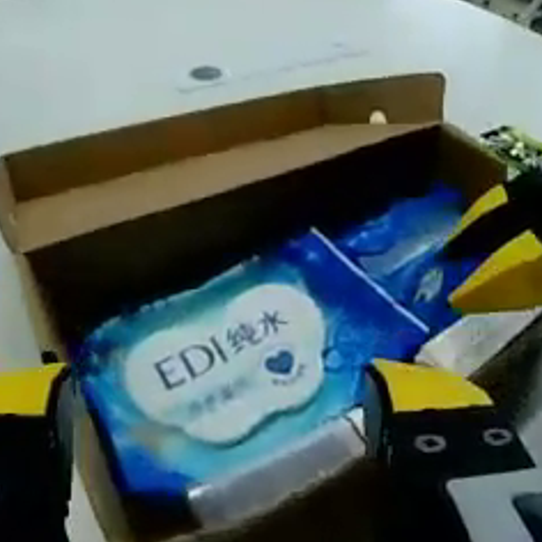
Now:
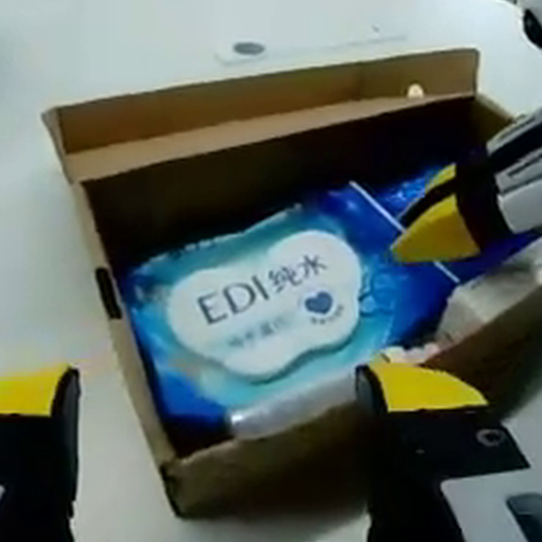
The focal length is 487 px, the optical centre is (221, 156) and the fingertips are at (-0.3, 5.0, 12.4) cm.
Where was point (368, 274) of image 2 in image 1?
[332, 327]
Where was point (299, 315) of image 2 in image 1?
[260, 377]
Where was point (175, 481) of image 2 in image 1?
out of view
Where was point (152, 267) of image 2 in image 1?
[105, 331]
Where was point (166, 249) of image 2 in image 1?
[119, 311]
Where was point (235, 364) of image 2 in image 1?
[196, 430]
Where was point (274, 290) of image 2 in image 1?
[233, 351]
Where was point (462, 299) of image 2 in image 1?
[430, 357]
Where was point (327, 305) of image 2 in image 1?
[288, 365]
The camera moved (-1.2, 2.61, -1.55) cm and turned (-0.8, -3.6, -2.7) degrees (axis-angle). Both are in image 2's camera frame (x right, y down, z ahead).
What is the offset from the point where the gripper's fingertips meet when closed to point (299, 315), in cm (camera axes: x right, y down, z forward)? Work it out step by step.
In image 1: (260, 377)
Lens distortion: too large to triangulate
Depth ~ 24.3 cm
Right of the camera ~ 4.1 cm
Down from the camera ~ 8.4 cm
From the fingertips = (right, down, depth) - fingertips = (4.1, 8.4, 24.3) - (-0.3, 5.0, 12.4) = (4.4, 3.4, 11.9) cm
Is that point where the fingertips would close? no
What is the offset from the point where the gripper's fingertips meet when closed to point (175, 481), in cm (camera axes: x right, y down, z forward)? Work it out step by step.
In image 1: out of view, so can't triangulate
Depth ~ 13.9 cm
Right of the camera ~ -1.6 cm
Down from the camera ~ 11.1 cm
From the fingertips = (right, down, depth) - fingertips = (-1.6, 11.1, 13.9) - (-0.3, 5.0, 12.4) = (-1.3, 6.1, 1.5) cm
Is that point where the fingertips would close? no
